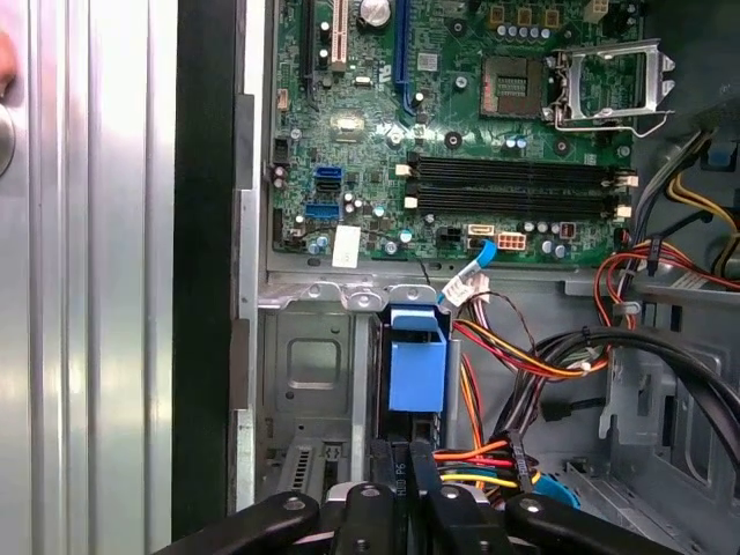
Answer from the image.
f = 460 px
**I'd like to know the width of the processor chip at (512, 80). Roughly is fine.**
Measured across, the processor chip at (512, 80) comes to 0.04 m.

